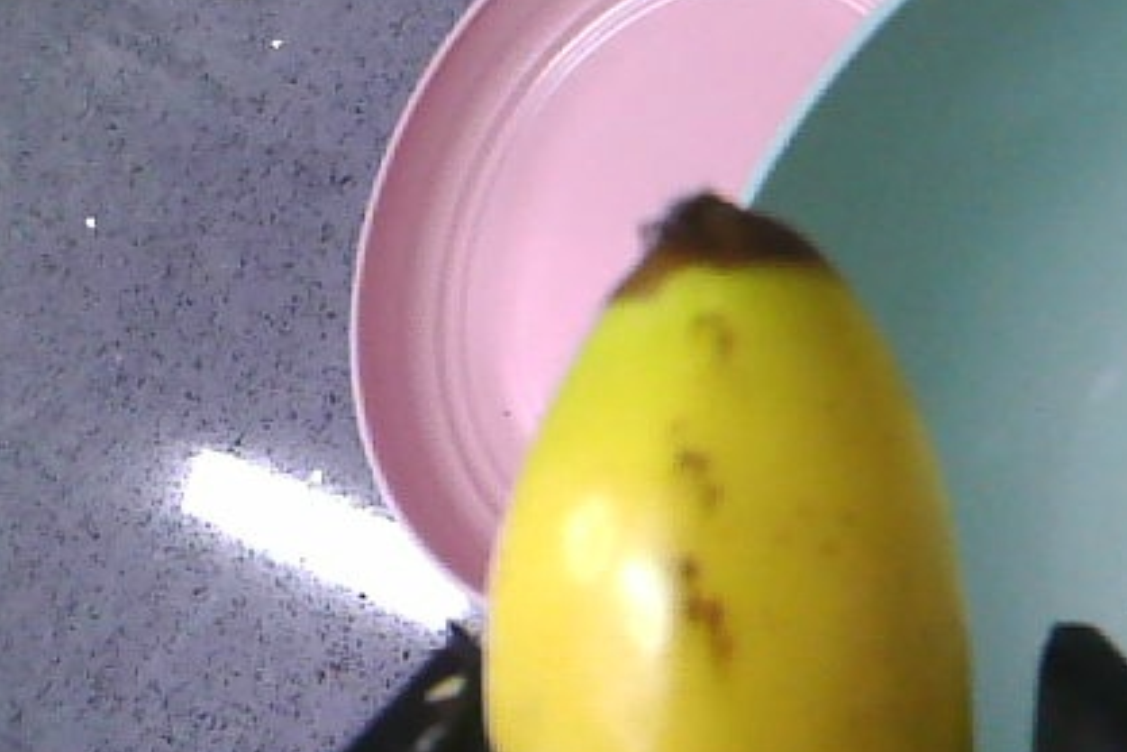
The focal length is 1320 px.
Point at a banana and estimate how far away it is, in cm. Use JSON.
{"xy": [728, 729], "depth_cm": 8.8}
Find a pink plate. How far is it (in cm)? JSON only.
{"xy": [628, 71], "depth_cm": 37.3}
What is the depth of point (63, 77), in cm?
58.6
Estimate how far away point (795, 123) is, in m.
0.219
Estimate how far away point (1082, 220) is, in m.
0.243
